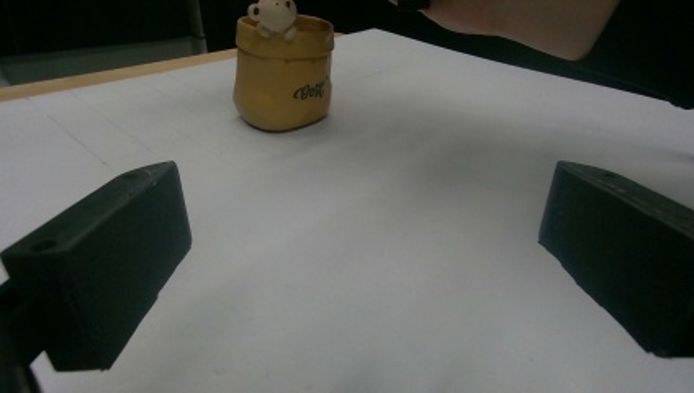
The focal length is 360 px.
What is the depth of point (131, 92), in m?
0.340
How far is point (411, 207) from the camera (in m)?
0.230
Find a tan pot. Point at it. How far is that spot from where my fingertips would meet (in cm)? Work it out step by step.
Where the fingertips would meet: pixel (363, 181), depth: about 10.8 cm
Tan pot: pixel (282, 85), depth: about 27.2 cm
Ahead = object depth - fingertip depth = 27.2 - 10.8 = 16.4 cm
Right of the fingertips: about -5.5 cm
Down from the fingertips: about -8.1 cm
Straight-line distance = sqrt(ahead^2 + right^2 + down^2) = sqrt(16.4^2 + (-5.5)^2 + (-8.1)^2) = 19.1 cm
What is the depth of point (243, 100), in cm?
28.8
